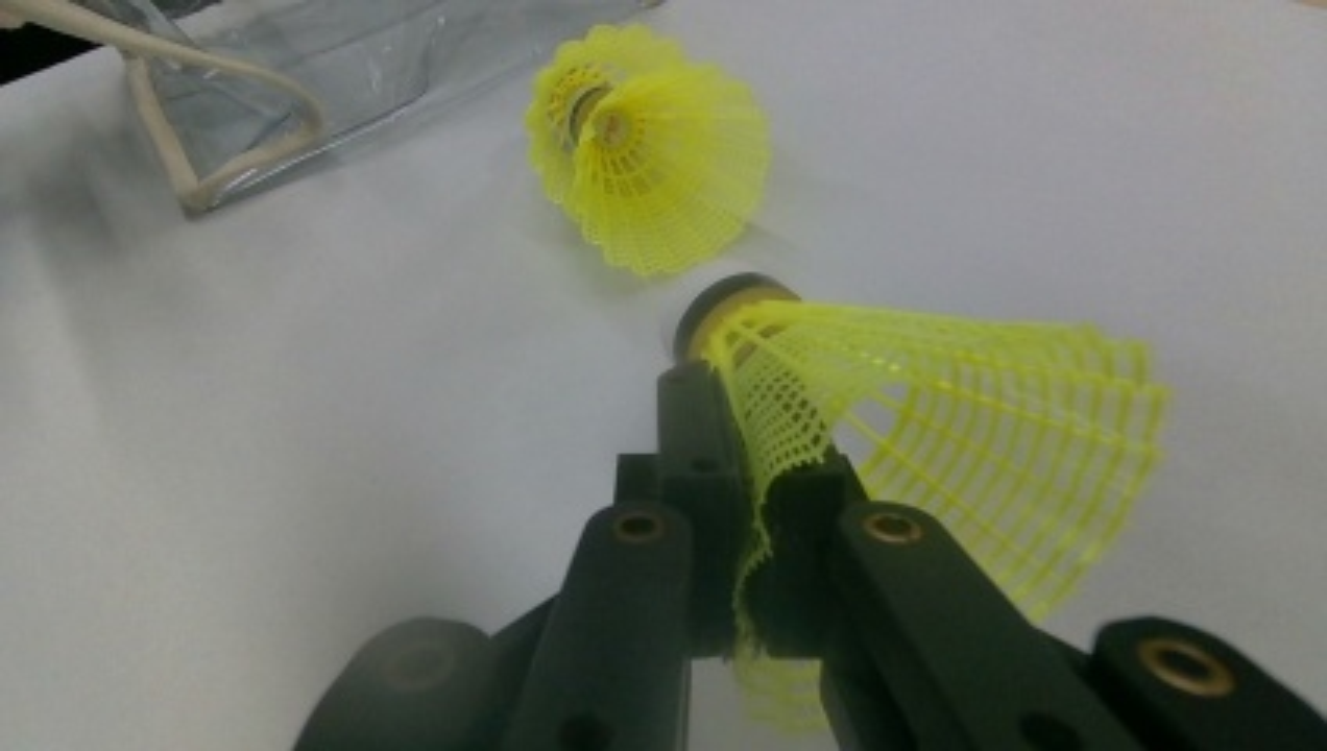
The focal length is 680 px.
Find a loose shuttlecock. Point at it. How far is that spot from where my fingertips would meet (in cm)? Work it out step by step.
Where the fingertips would meet: at (716, 414), depth ~ 11.2 cm
Loose shuttlecock: at (658, 142), depth ~ 23.5 cm
Forward = object depth - fingertip depth = 23.5 - 11.2 = 12.3 cm
Right of the fingertips ~ -1.0 cm
Down from the fingertips ~ -8.7 cm
Straight-line distance = sqrt(forward**2 + right**2 + down**2) = sqrt(12.3**2 + (-1.0)**2 + (-8.7)**2) = 15.1 cm
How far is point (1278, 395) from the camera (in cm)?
16.4
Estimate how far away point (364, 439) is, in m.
0.201
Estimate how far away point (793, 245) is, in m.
0.223
